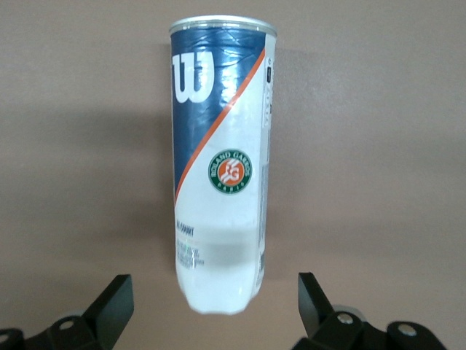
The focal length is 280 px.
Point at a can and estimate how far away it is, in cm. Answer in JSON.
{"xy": [222, 54], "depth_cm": 16.9}
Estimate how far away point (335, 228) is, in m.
0.275
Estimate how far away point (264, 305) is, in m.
0.294
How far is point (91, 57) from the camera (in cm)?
23.7
